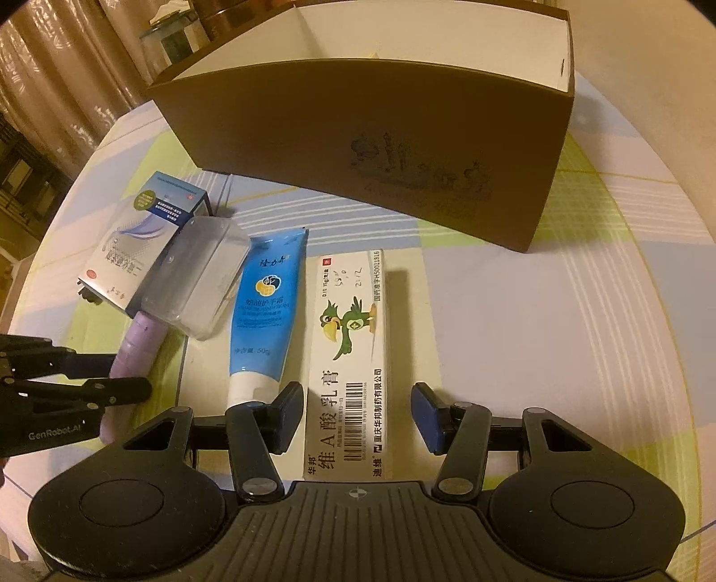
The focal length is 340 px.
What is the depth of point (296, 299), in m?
0.210
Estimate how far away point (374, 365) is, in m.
0.152
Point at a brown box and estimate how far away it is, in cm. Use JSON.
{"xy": [433, 112], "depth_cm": 14.3}
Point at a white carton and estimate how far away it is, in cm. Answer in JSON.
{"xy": [347, 419], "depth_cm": 12.7}
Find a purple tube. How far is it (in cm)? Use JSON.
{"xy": [142, 340], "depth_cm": 19.9}
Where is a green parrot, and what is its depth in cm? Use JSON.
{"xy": [354, 318], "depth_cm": 16.7}
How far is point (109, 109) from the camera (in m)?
1.116
